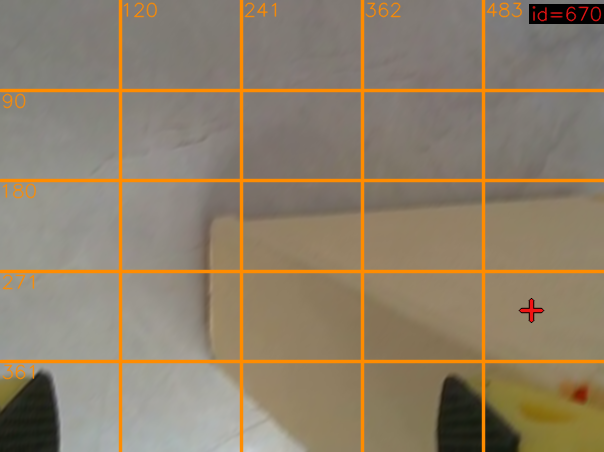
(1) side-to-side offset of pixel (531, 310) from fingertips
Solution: right by 5.0cm
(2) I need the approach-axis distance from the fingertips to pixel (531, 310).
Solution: roughly 2.7cm
